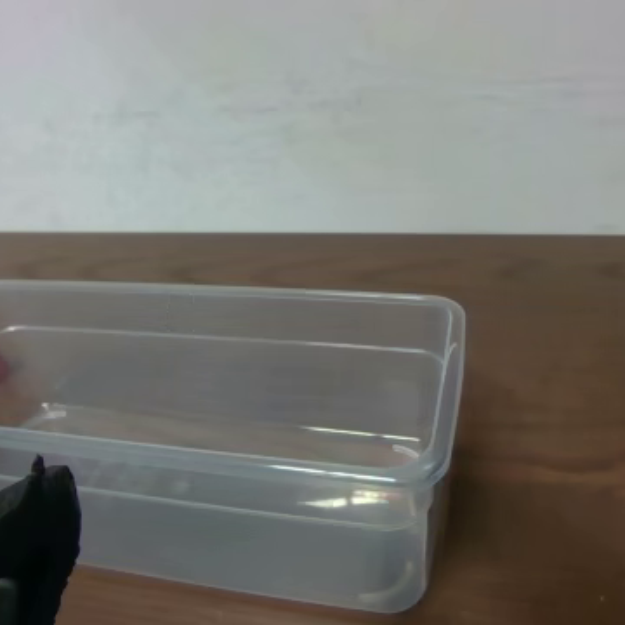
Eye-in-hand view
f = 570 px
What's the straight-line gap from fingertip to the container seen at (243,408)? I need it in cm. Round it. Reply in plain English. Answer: Measured from the fingertips, the container is 28 centimeters away.
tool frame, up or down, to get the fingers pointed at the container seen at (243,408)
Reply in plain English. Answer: To aim directly at the container seen at (243,408), the end effector must shift, in its own frame, down.
